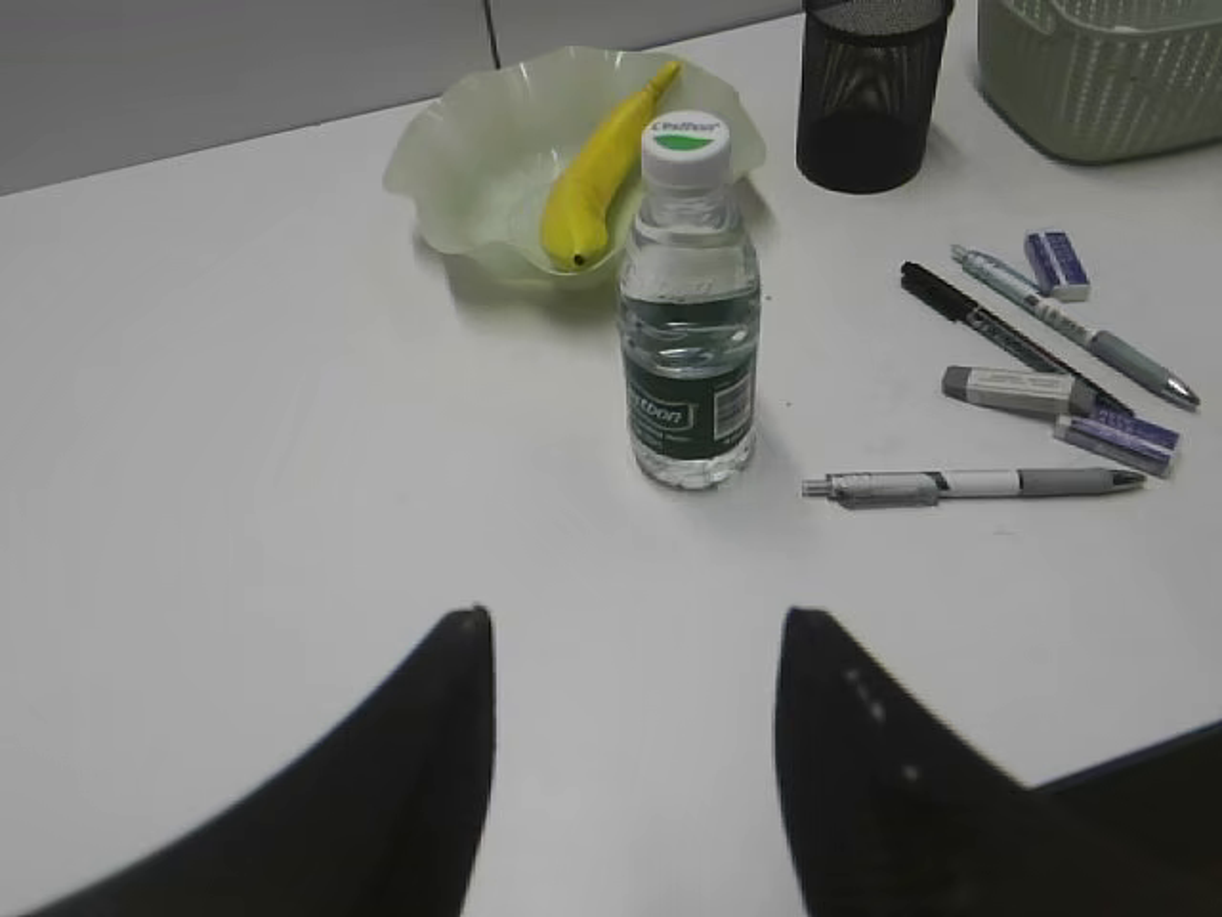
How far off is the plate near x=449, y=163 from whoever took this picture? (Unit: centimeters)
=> 57.2 cm from the camera.
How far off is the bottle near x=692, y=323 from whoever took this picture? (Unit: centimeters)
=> 35.7 cm from the camera.
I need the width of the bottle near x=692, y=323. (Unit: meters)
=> Approximately 0.054 m.
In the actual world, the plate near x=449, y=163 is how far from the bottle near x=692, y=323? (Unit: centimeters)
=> The distance is about 27.8 cm.
